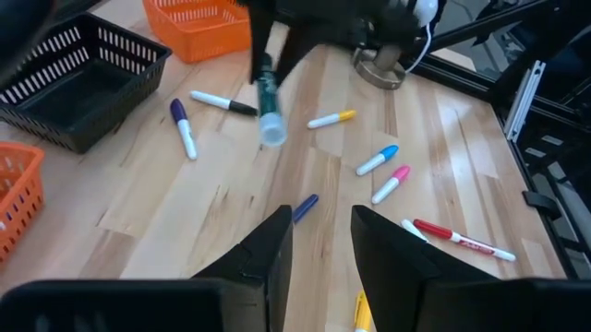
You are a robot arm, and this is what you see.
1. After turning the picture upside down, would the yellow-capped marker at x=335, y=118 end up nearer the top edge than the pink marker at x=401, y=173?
no
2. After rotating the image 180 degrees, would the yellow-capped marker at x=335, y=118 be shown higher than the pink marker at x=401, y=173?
no
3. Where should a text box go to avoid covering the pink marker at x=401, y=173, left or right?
left
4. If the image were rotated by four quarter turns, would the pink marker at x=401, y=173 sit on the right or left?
right
